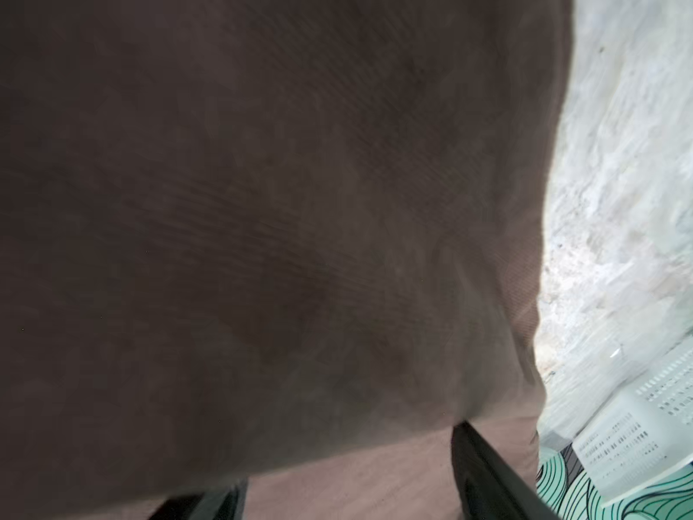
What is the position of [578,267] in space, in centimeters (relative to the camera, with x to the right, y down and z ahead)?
(11.6, 0.4, 14.4)

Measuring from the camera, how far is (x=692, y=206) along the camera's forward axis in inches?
6.54

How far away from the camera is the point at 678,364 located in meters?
0.477

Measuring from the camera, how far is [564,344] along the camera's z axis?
0.681ft

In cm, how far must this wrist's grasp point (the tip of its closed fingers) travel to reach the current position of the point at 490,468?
4.2

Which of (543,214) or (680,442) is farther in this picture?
(680,442)

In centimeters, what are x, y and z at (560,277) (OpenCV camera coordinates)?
(10.6, 0.8, 14.1)

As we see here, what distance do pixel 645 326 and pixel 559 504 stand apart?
66.3 cm

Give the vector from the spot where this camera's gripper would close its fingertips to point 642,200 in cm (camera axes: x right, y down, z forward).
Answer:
(13.8, -7.9, 4.2)

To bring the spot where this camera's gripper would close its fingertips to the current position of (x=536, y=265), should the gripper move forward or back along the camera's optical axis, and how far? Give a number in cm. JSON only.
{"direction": "forward", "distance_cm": 2.9}

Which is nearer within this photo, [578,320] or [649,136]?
[649,136]

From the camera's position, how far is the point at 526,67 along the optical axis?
6.9 centimetres

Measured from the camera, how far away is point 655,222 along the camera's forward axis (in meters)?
0.156

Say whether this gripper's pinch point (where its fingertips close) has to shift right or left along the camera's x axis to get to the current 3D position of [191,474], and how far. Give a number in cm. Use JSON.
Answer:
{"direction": "left", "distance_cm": 3.1}

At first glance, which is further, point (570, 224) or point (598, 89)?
point (570, 224)

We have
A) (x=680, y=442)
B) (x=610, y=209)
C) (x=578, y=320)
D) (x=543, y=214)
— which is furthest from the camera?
(x=680, y=442)

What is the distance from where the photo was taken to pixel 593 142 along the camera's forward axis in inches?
3.74

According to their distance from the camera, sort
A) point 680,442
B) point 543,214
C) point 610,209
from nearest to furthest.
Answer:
point 543,214
point 610,209
point 680,442

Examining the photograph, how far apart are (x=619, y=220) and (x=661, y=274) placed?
142 mm

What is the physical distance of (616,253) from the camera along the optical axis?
0.511 feet

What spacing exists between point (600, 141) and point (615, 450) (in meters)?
0.675

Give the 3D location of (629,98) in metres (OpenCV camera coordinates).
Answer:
(0.088, -0.047, 0.091)

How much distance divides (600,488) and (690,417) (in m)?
0.271

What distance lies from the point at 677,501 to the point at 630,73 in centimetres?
102.6

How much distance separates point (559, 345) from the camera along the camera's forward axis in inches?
7.96

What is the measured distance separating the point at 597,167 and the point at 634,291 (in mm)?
171

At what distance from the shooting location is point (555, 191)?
3.95 inches
